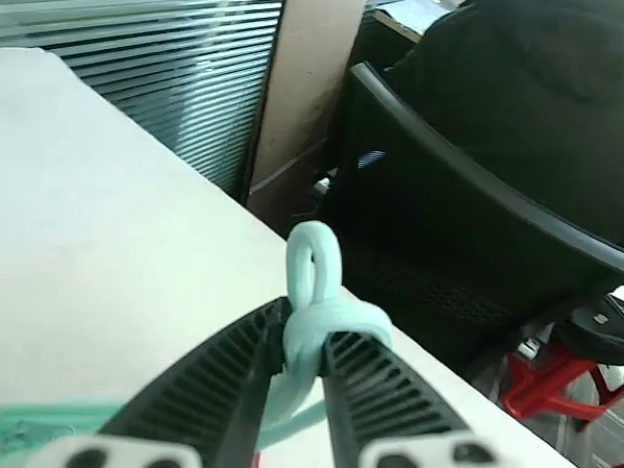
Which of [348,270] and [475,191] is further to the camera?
[348,270]

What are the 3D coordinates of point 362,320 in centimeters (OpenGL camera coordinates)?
(1.3, -2.3, -12.5)

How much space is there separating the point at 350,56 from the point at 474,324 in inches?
44.66

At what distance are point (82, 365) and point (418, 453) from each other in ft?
1.325

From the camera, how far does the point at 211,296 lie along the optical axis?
49.7cm

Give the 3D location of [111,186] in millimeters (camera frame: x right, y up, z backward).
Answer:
(-243, 58, -577)

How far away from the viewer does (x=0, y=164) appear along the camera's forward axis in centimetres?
54.6

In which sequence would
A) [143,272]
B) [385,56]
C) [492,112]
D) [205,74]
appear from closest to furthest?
[143,272] < [492,112] < [205,74] < [385,56]

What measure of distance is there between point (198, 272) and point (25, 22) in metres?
0.568

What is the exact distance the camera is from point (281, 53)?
126.2 cm

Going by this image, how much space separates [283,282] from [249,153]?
977 millimetres

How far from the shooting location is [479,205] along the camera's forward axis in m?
0.598

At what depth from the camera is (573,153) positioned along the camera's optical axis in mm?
621

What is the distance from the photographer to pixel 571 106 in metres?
0.620

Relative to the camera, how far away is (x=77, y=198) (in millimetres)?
546

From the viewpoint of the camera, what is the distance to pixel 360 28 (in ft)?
5.355

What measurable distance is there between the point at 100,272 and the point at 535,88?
1.951 ft

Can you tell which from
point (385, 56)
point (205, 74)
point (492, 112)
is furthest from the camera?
point (385, 56)

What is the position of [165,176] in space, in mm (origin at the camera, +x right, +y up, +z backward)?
(-192, 75, -618)

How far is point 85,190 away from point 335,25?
3.479ft

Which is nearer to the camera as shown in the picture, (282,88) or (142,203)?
(142,203)

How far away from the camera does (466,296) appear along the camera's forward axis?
760mm

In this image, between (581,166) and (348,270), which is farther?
(348,270)
